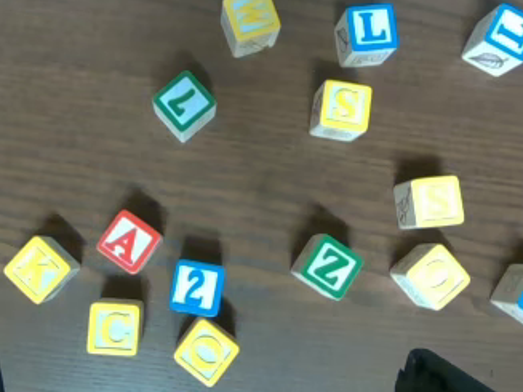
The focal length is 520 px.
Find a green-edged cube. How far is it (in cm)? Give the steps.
Pixel: (183, 101)
Endpoints: (166, 85), (202, 126)
Size in pixels = √((202 − 166)² + (126 − 85)²) = 55 px
Physical size ≈ 3.4 cm
Depth = focal length × physical size ÷ size in pixels = 520 × 3.4 ÷ 55 = 32.1 cm
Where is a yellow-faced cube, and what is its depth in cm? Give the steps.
Pixel: (208, 348)
Endpoints: (184, 334), (226, 367)
Size in pixels = √((226 − 184)² + (367 − 334)²) = 53 px
Physical size ≈ 3.1 cm
Depth = focal length × physical size ÷ size in pixels = 520 × 3.1 ÷ 53 = 30.4 cm
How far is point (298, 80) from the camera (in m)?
0.358
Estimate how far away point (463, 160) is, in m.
0.352
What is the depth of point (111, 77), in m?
0.357
